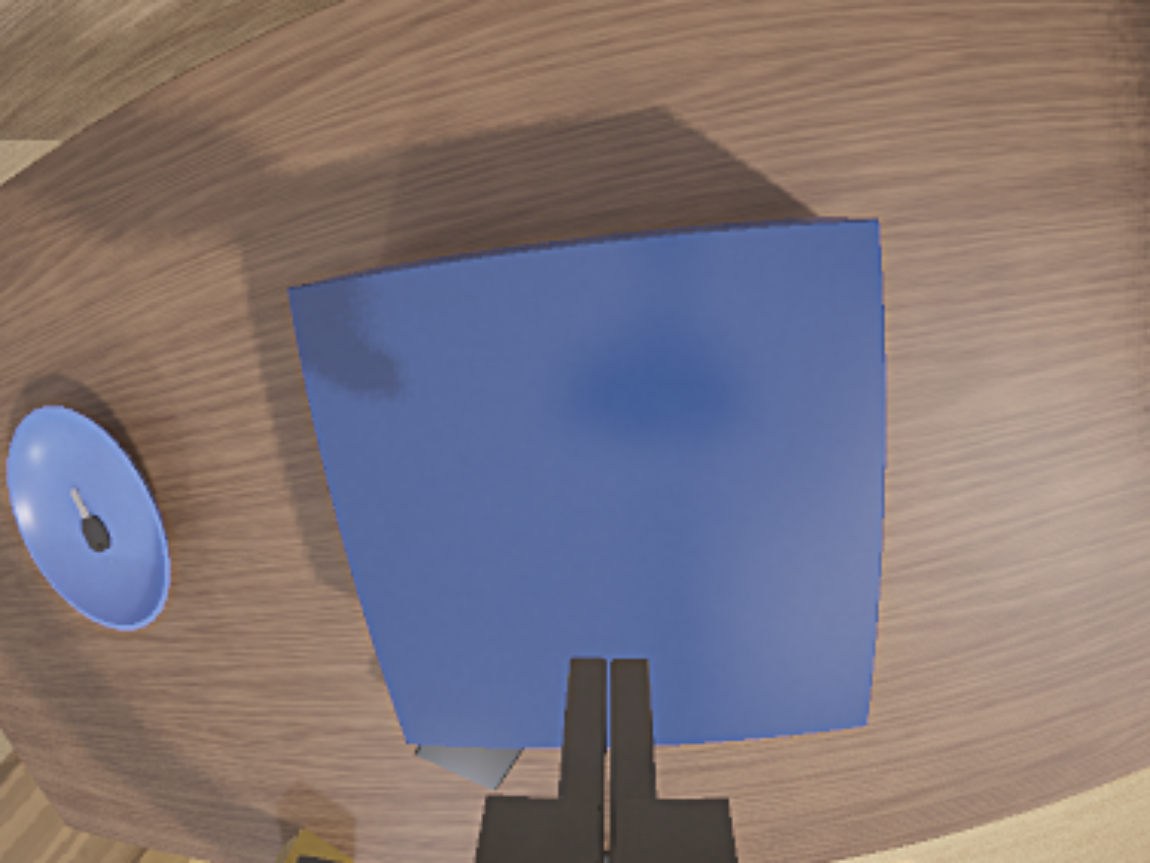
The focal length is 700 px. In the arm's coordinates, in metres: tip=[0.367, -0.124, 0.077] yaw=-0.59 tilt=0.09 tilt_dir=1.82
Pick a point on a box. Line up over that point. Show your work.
Box: at (611, 474)
Spot straight below the gripper: (630, 509)
Offset right in the image ≈ -0.006 m
Offset up in the image ≈ 0.012 m
Image right, in the arm's axes = (cos(yaw), sin(yaw)) = (cos(-0.59), sin(-0.59)) = (0.831, -0.556)
Image up, in the arm's axes = (-sin(yaw), cos(yaw)) = (0.556, 0.831)
Move = offset right × image right + offset up × image up = -0.006 × (0.831, -0.556) + 0.012 × (0.556, 0.831) = (0.002, 0.013) m
Target = tip + move = (0.367, -0.124) + (0.002, 0.013) = (0.369, -0.111) m
Length of the move = √(0.002² + 0.013²) = 0.013 m
Lined up to begin with (within 0.02 m)? 0.013 < 0.02, so yes
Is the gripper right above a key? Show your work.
Key: at (93, 526)
Spot straight below the gripper: (630, 509)
Offset right in the image ≈ -0.319 m
Offset up in the image ≈ -0.070 m
Image right, in the arm's axes = (cos(yaw), sin(yaw)) = (cos(-0.59), sin(-0.59)) = (0.831, -0.556)
Image up, in the arm's axes = (-sin(yaw), cos(yaw)) = (0.556, 0.831)
Move = offset right × image right + offset up × image up = -0.319 × (0.831, -0.556) + (-0.070) × (0.556, 0.831) = (-0.304, 0.119) m
Target = tip + move = (0.367, -0.124) + (-0.304, 0.119) = (0.063, -0.005) m
Length of the move = √((-0.304)² + 0.119²) = 0.326 m
Lined up (within 0.02 m)? 0.326 ≥ 0.02, so no
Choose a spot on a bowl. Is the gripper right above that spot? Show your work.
Bowl: at (108, 495)
Spot straight below the gripper: (630, 509)
Offset right in the image ≈ -0.300 m
Offset up in the image ≈ -0.049 m, ignoring height (the point only appears above the landing spot because of the viewpoint)
Image right, in the arm's axes = (cos(yaw), sin(yaw)) = (cos(-0.59), sin(-0.59)) = (0.831, -0.556)
Image up, in the arm's axes = (-sin(yaw), cos(yaw)) = (0.556, 0.831)
Move = offset right × image right + offset up × image up = -0.300 × (0.831, -0.556) + (-0.049) × (0.556, 0.831) = (-0.277, 0.126) m
Target = tip + move = (0.367, -0.124) + (-0.277, 0.126) = (0.090, 0.002) m
Length of the move = √((-0.277)² + 0.126²) = 0.304 m
Lined up (within 0.02 m)? 0.304 ≥ 0.02, so no
